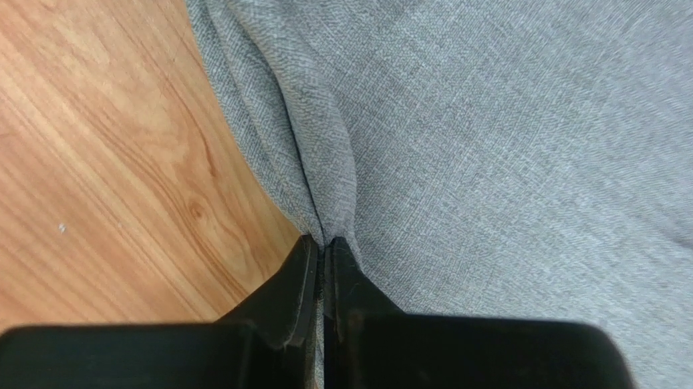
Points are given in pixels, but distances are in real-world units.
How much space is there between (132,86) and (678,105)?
20.0 cm

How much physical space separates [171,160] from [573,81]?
0.145m

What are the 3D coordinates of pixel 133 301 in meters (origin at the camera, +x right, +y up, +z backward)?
(-0.072, -0.036, -0.140)

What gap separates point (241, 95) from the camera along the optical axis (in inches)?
5.19

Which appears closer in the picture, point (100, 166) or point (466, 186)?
point (100, 166)

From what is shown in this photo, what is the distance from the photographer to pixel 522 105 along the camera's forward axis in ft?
0.522

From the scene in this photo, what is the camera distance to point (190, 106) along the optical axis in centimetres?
13.5

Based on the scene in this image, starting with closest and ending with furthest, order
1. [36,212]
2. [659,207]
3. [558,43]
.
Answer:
[36,212]
[558,43]
[659,207]

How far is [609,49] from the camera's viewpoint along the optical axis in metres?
0.163

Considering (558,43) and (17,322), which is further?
(558,43)

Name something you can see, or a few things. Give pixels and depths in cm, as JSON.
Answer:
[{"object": "napkin", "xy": [499, 110], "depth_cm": 15.7}]

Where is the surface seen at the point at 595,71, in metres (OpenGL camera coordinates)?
(0.091, 0.045, -0.163)

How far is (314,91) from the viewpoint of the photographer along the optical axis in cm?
12.8

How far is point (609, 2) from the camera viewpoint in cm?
15.9

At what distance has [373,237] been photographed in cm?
15.4

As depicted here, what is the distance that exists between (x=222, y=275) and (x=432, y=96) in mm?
95

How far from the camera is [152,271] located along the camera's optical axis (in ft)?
0.460
